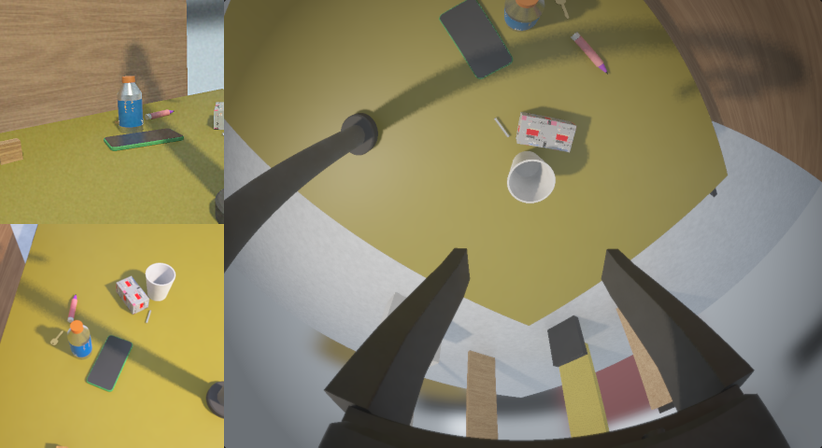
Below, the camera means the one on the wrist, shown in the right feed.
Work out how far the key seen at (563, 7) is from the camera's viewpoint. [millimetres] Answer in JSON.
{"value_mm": 279}

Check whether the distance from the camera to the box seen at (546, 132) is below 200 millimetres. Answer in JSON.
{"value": false}

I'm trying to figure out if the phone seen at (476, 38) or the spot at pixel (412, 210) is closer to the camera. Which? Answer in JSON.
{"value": "phone seen at (476, 38)"}

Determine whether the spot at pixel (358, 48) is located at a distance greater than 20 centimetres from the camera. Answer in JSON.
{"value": true}

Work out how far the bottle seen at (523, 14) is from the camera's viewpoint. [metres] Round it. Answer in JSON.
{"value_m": 0.22}

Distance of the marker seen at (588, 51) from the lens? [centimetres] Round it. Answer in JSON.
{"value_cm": 32}

